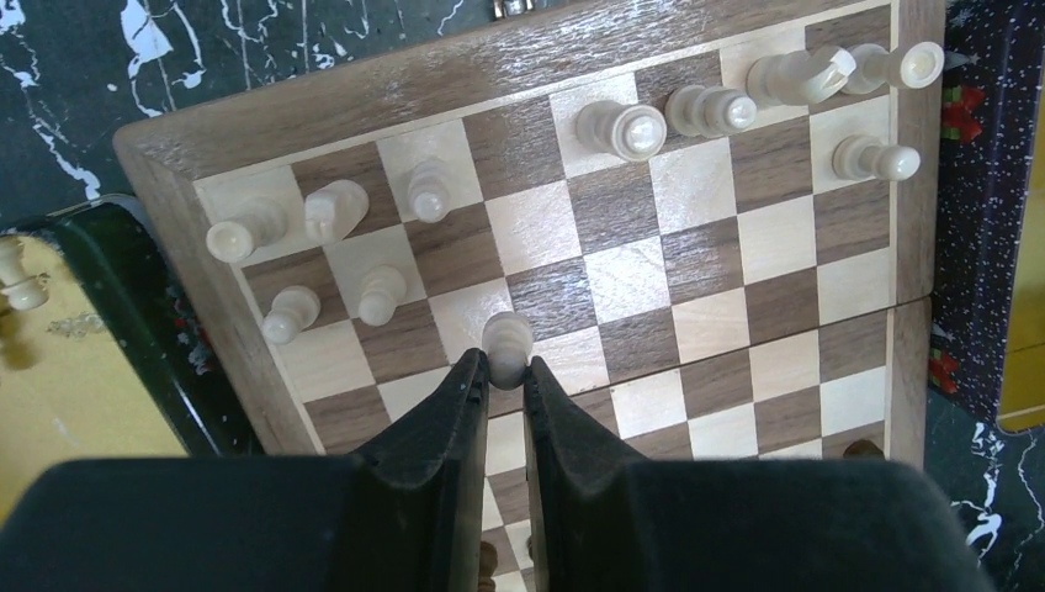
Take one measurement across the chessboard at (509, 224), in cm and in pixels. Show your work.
Actual size ~ 29.6 cm
Edge pixels: (153, 218), (933, 232)
Size in pixels = sqrt((933 - 153)**2 + (232 - 218)**2) = 780 px
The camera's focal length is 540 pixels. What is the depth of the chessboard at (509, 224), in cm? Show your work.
Distance from the camera = focal length * actual size / size in pixels = 540 * 29.6 / 780 = 20.5 cm
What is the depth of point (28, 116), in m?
0.19
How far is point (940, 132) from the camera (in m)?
0.20
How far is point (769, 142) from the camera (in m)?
0.19
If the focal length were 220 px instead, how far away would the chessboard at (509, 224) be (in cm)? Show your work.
Distance from the camera = focal length * actual size / size in pixels = 220 * 29.6 / 780 = 8.3 cm
